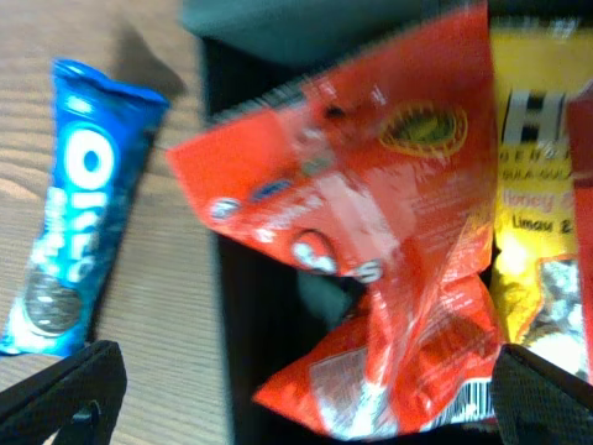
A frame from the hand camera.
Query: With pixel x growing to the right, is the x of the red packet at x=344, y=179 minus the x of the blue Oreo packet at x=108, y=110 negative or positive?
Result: Positive.
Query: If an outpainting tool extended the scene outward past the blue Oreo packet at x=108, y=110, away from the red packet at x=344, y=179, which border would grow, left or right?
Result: Left.
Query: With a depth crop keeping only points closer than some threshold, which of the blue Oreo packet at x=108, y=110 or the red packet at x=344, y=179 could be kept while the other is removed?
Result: The red packet.
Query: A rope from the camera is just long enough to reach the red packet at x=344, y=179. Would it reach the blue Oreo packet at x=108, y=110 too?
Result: No.
